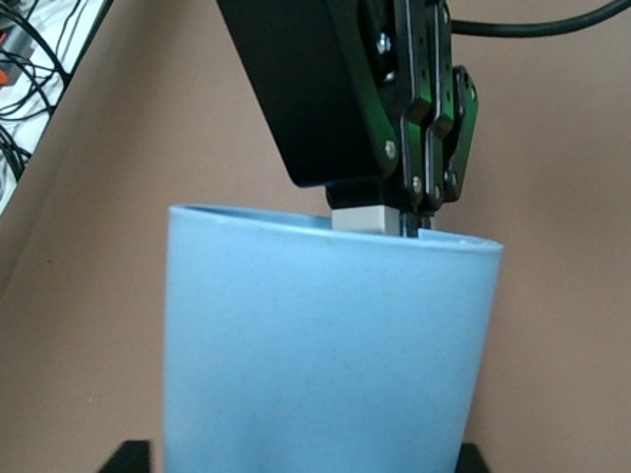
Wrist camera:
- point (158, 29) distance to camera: 0.745 m
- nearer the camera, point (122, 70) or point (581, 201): Point (581, 201)
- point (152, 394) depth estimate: 0.455 m
